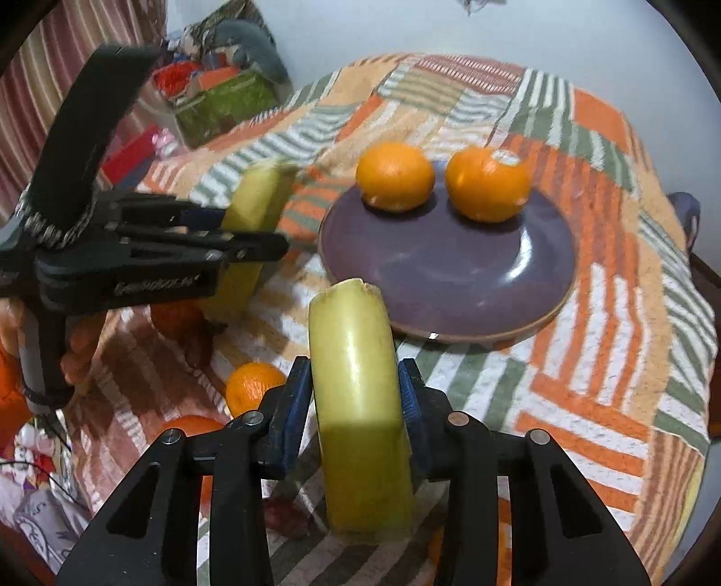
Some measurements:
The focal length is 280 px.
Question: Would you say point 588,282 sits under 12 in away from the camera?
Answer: Yes

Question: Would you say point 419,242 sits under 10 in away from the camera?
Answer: Yes

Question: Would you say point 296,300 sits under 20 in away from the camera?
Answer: Yes

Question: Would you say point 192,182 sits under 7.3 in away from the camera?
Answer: No

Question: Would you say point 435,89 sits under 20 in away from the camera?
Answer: Yes

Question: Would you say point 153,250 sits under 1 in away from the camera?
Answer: No

